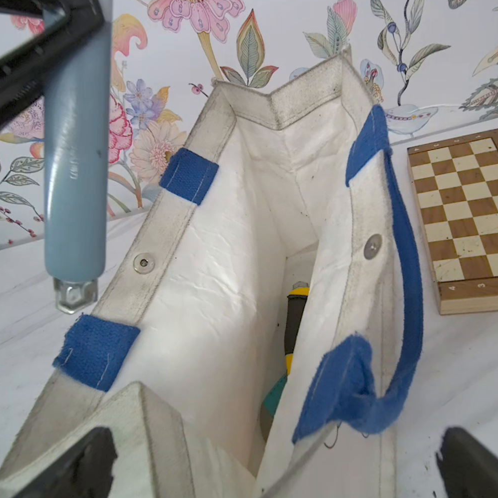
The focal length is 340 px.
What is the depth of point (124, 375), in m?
0.199
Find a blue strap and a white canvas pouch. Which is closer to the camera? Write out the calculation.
Blue strap: pixel (97, 346), depth ≈ 20.0 cm
White canvas pouch: pixel (277, 206), depth ≈ 34.5 cm
Comparison: 20.0 < 34.5
Closer: blue strap
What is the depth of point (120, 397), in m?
0.139
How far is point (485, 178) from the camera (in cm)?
40.4
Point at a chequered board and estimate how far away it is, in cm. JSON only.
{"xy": [491, 231], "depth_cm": 35.9}
